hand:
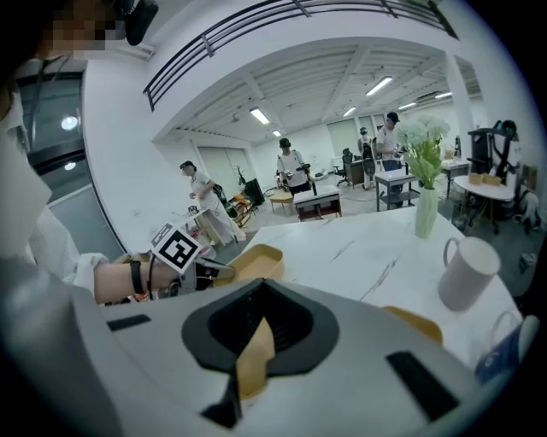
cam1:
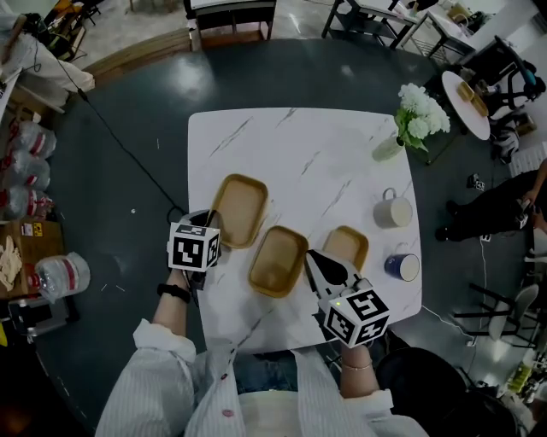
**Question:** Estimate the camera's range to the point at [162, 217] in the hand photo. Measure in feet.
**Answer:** approximately 6.1 feet

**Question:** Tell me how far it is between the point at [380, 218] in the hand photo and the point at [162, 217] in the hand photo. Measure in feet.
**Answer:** approximately 8.7 feet

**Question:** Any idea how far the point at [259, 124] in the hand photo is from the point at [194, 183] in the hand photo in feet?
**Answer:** approximately 10.9 feet

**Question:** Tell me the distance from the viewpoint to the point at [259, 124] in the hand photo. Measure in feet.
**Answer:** approximately 12.3 feet

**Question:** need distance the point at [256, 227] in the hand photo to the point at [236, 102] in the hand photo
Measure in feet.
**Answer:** approximately 9.5 feet

